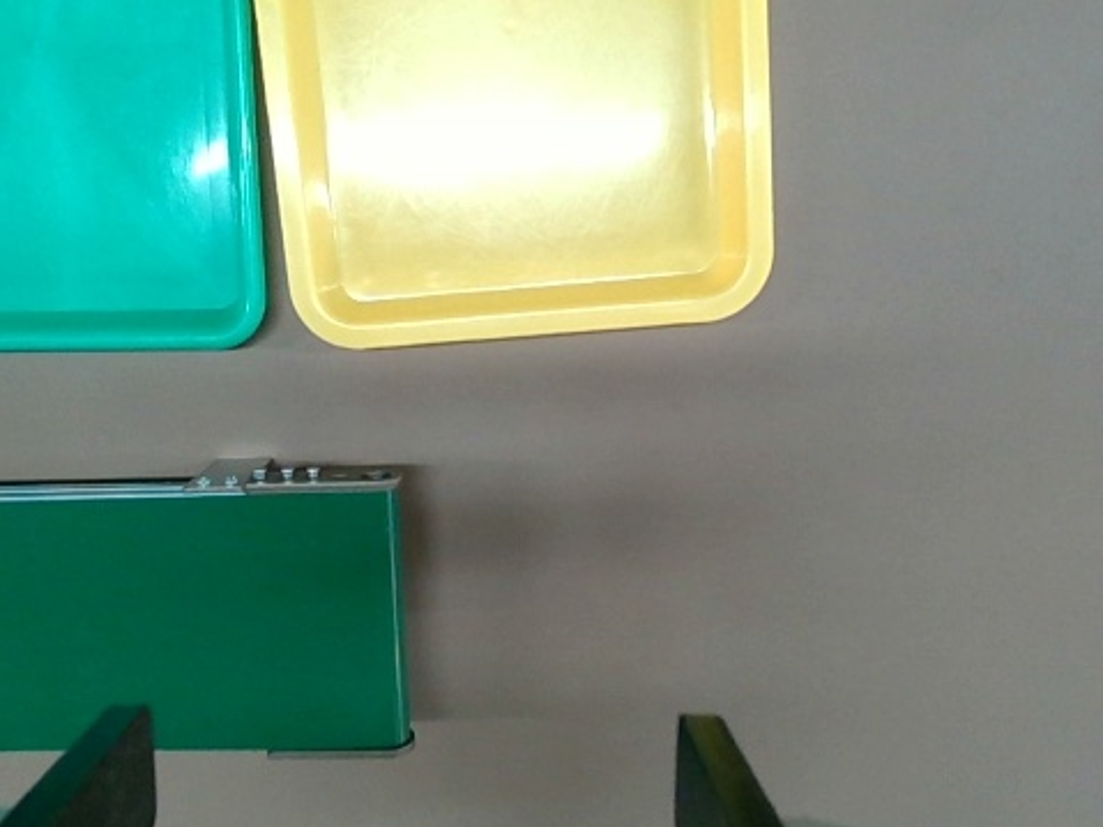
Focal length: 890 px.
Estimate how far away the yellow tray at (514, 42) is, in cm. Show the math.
True span ≈ 26.4 cm
Edge pixels: (268, 101), (768, 90)
Span in the image = √((768 - 268)² + (101 - 90)²) = 500 px
Depth = focal length × true span / span in the image = 890 × 26.4 / 500 = 47.0 cm
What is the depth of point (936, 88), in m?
0.488
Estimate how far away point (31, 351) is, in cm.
53.0
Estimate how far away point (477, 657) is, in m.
0.560
